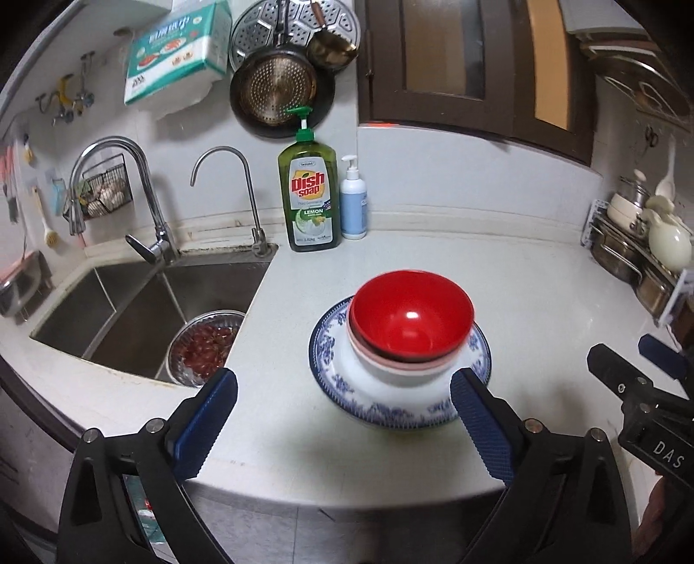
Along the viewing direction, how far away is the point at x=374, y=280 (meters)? ~0.274 m
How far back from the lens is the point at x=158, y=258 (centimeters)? ~50.4 cm
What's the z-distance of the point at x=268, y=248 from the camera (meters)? ~0.565 m
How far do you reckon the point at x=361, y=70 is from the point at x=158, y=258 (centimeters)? ~62.2 cm
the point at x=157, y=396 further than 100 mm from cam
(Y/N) Y
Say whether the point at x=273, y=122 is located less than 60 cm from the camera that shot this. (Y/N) Y
